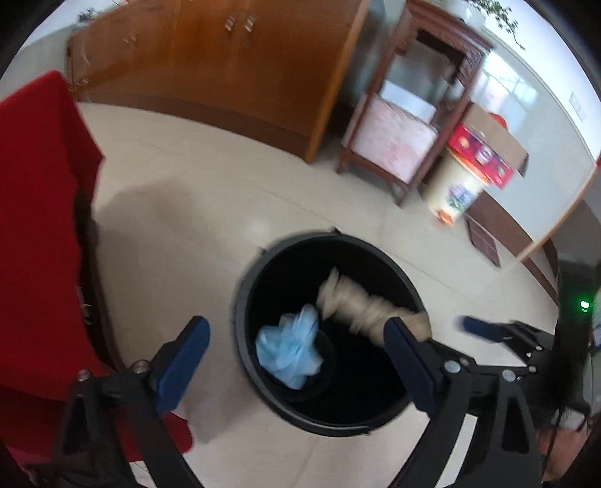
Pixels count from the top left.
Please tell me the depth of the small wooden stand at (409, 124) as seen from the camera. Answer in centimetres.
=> Approx. 61.9 centimetres
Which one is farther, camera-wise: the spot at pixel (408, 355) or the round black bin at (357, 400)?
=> The round black bin at (357, 400)
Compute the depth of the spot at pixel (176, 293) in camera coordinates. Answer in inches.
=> Approx. 17.4 inches
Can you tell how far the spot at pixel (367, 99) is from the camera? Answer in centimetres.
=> Approx. 60.2 centimetres
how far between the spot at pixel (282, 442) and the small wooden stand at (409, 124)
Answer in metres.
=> Approx. 0.951 metres
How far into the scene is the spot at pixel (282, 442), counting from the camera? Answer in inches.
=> Approx. 12.8 inches
